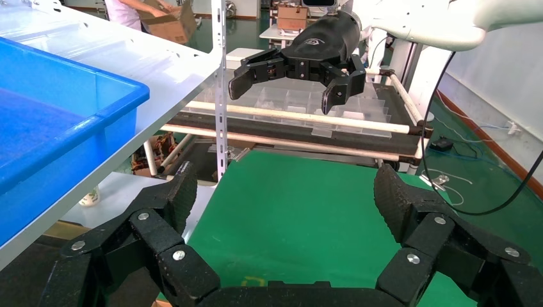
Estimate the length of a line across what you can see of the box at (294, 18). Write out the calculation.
True size ~ 32.5 cm
Edges: (278, 17), (306, 19)
Apparent size = sqrt((306 - 278)**2 + (19 - 17)**2) = 28 px
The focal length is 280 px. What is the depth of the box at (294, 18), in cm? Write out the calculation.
Distance = focal length * true size / apparent size = 280 * 32.5 / 28 = 325.0 cm
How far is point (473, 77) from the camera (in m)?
2.728
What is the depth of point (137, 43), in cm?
57.1
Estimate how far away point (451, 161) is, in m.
2.254
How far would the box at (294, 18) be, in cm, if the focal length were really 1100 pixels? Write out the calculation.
Distance = focal length * true size / apparent size = 1100 * 32.5 / 28 = 1276.8 cm
